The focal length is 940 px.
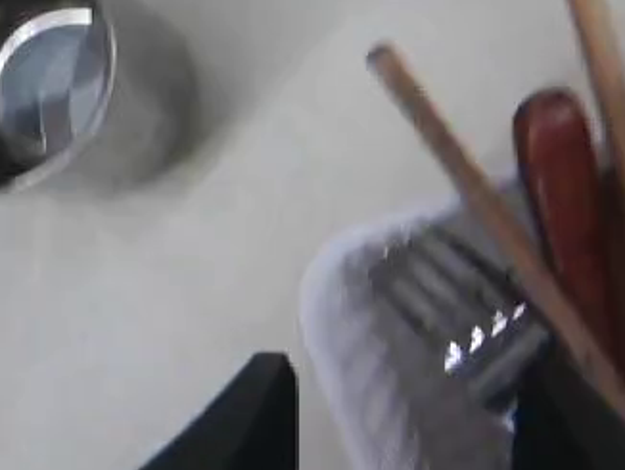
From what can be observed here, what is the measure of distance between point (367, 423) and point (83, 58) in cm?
14.2

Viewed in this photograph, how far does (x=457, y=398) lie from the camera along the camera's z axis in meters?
0.280

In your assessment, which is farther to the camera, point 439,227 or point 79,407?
point 79,407

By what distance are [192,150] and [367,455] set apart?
0.128 m

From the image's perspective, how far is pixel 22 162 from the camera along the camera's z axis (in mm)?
273

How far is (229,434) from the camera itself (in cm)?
9.5

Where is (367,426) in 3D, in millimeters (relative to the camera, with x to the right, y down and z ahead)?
(12, 41, 203)

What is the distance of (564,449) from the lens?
0.303 feet

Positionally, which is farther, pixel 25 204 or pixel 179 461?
pixel 25 204

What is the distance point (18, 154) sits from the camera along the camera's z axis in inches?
10.81

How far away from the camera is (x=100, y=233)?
0.293 metres

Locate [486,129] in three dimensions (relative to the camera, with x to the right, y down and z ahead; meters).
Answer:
(0.052, -0.032, 0.282)

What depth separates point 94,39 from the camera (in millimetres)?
281

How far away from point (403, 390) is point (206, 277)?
68 millimetres

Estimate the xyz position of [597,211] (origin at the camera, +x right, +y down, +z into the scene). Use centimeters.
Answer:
(5.9, -0.5, 19.2)

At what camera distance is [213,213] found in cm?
28.9

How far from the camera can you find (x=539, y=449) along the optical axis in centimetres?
10.1

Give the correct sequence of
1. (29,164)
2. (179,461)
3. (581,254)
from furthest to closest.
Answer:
1. (29,164)
2. (581,254)
3. (179,461)

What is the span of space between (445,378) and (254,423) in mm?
190

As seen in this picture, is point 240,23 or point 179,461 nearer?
point 179,461

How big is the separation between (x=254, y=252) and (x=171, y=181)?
3.3 cm

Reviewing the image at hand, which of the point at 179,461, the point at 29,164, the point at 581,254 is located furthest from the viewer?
the point at 29,164

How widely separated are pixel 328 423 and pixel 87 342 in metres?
0.076
